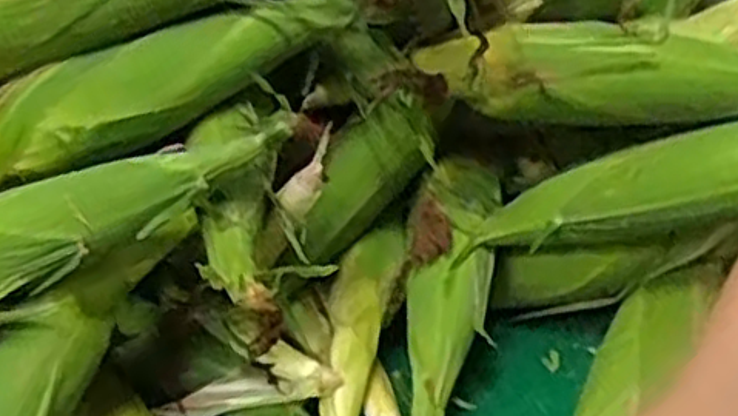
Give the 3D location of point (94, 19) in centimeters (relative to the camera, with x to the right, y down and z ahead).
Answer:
(-17.5, -12.1, 60.0)

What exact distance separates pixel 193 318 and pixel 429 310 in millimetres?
183

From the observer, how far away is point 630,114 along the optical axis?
2.139 feet

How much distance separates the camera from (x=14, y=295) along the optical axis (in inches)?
21.42

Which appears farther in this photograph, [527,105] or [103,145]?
[527,105]

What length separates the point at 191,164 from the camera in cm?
56.5

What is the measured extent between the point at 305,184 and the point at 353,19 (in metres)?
0.119

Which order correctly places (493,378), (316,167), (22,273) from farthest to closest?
(493,378) → (316,167) → (22,273)

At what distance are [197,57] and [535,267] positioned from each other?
0.298 m

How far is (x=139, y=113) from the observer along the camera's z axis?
60.9 cm

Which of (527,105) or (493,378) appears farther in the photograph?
(493,378)

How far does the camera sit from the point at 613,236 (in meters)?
0.689

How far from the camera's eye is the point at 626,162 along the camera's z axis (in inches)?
26.26

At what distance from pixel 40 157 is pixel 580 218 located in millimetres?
366

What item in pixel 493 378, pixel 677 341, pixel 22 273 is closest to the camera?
pixel 22 273

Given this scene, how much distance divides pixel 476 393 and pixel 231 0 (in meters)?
0.348

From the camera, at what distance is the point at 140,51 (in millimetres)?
606

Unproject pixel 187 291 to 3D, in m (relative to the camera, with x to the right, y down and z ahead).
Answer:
(-0.141, 0.065, 0.731)

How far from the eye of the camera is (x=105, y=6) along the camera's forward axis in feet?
1.961

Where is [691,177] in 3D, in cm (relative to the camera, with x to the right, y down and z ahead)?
(21.0, -2.0, 65.0)

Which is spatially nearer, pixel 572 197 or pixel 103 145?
pixel 103 145

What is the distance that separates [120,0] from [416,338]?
0.301 m

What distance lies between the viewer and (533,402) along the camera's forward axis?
2.378 ft
